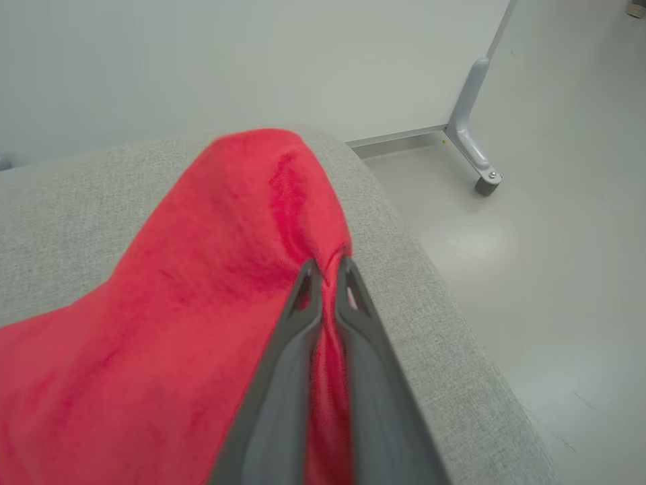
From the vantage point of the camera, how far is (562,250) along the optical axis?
2.699ft

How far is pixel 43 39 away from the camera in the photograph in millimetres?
427

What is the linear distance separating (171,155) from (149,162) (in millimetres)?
19

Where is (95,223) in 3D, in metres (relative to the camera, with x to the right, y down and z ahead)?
(-0.169, -0.014, 0.239)

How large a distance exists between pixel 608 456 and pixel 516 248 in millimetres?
445

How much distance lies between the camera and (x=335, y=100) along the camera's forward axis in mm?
690

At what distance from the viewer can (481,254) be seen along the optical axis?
0.791 m

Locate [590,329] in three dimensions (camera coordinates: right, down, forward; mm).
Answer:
(569, 185, 701)

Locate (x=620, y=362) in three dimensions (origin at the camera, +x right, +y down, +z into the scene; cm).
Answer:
(58.7, 23.8, 64.4)

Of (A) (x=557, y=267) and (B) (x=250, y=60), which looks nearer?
(B) (x=250, y=60)

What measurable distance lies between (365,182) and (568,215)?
0.843 m

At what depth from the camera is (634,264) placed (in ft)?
2.681

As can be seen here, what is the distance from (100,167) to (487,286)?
2.440 ft

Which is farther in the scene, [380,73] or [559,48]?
[559,48]

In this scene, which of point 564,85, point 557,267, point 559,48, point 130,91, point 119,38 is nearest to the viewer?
point 119,38

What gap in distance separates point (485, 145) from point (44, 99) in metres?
1.077

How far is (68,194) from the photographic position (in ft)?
0.835

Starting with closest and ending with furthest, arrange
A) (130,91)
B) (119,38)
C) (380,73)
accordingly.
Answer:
(119,38) < (130,91) < (380,73)

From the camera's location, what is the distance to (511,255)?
79.9cm

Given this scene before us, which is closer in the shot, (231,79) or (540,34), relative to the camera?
(231,79)

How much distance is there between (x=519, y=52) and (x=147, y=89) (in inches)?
60.29

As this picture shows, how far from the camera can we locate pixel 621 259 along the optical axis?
0.821 m

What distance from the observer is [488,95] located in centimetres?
117.8
